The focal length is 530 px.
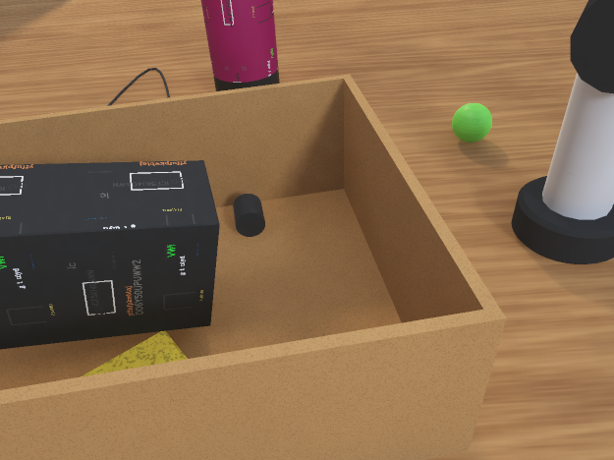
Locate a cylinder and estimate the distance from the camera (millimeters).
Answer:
[249,215], 479 millimeters

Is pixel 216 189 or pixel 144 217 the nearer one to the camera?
pixel 144 217

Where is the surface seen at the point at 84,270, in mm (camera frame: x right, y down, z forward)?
(-133, 24, 312)

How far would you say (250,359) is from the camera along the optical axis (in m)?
0.237

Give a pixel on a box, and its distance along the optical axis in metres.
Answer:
[60, 251], 0.297 metres

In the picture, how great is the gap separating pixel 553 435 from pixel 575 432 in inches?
0.54

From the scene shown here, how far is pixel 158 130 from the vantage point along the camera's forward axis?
47.3cm

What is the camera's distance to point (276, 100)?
0.477 m

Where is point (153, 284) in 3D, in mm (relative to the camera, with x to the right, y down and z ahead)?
(-99, 35, 337)

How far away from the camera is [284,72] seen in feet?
2.642

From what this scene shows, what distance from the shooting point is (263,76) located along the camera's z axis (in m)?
0.688

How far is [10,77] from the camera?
85.3 centimetres

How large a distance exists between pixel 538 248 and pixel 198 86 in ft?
1.751

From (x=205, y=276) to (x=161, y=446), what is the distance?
11.4 cm

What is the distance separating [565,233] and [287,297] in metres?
0.228

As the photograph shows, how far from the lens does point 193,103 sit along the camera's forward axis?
46.4 centimetres

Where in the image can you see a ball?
(472, 122)

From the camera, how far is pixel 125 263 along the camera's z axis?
317 mm
